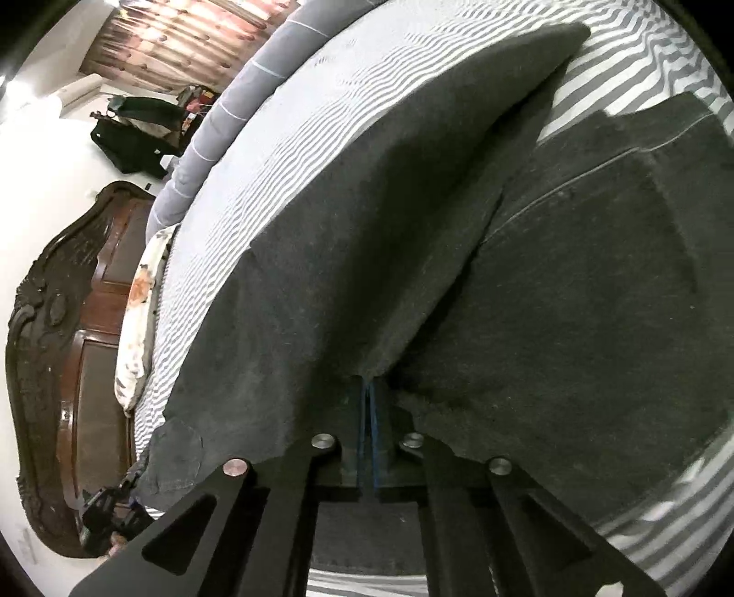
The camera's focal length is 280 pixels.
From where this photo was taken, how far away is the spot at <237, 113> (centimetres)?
Approx. 70.5 centimetres
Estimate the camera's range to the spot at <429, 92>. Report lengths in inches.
Approx. 4.7 inches
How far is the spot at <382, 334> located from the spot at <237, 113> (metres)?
Approx. 0.978 metres
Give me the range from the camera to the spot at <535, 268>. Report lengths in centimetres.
Approx. 10.9 centimetres
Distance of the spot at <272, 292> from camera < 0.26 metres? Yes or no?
Yes
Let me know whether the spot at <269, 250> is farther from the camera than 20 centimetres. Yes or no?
No
